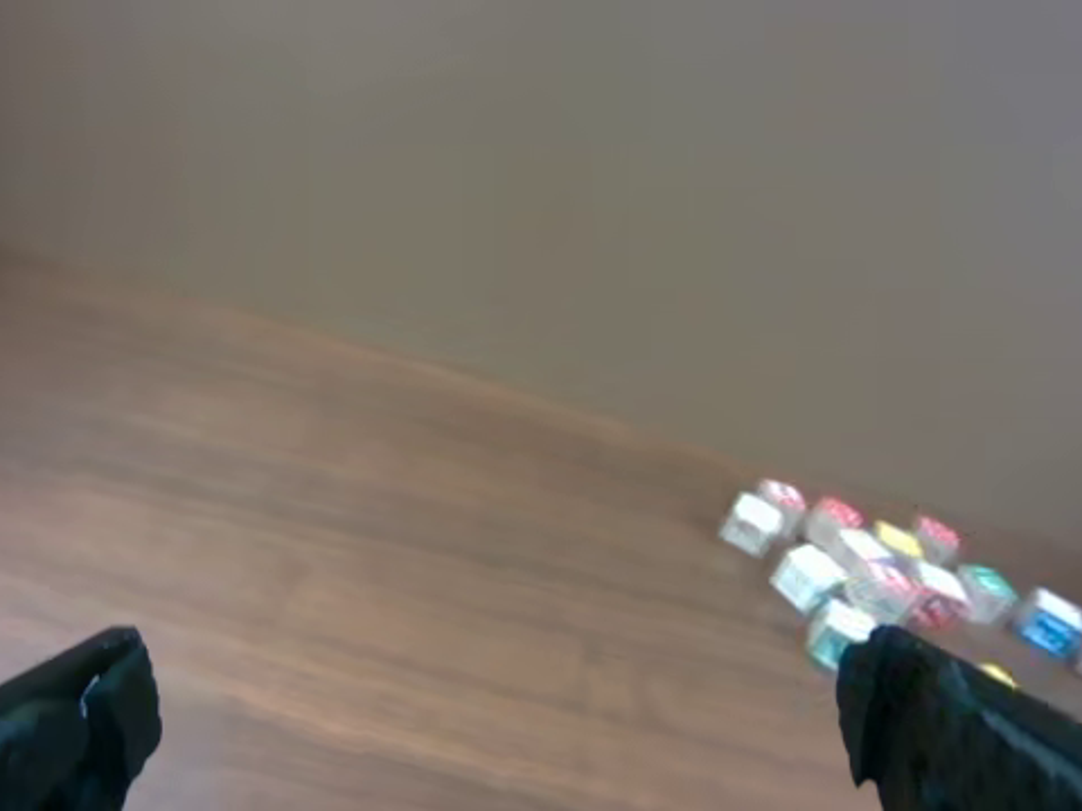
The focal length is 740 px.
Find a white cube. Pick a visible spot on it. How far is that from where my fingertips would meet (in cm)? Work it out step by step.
Where the fingertips would meet: pixel (503, 666), depth ≈ 9.5 cm
White cube: pixel (810, 575), depth ≈ 49.4 cm
Forward = object depth - fingertip depth = 49.4 - 9.5 = 39.9 cm
Right of the fingertips ≈ 20.4 cm
Down from the fingertips ≈ 8.0 cm
Straight-line distance = √(forward² + right² + down²) = √(39.9² + 20.4² + 8.0²) = 45.5 cm
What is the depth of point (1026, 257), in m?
0.570
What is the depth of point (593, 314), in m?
0.625
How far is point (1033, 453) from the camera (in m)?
0.655
